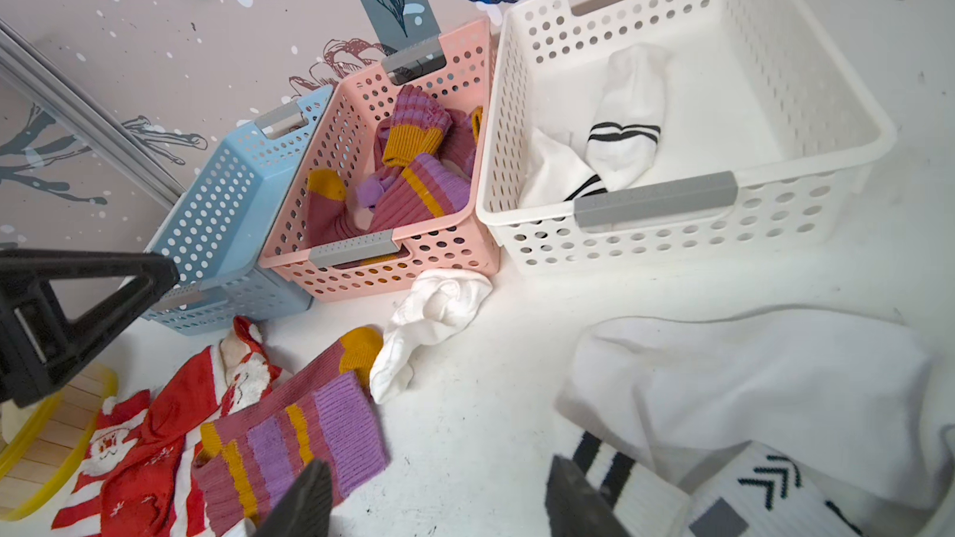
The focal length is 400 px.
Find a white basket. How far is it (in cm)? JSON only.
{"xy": [778, 130], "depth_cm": 29.5}
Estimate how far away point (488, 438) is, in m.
0.266
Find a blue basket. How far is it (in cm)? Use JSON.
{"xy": [215, 229], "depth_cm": 55.2}
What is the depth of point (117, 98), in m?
0.688
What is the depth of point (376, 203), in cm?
40.7
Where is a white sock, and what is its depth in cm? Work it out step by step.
Position in the image: (624, 135)
Edge pixels: (597, 109), (661, 126)
Apparent size = √((661 − 597)² + (126 − 109)²) = 66 px
True size ≈ 5.6 cm
Depth = focal length × true size ÷ apparent size = 400 × 5.6 ÷ 66 = 33.9 cm
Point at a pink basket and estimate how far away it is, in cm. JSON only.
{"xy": [451, 241], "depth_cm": 30.3}
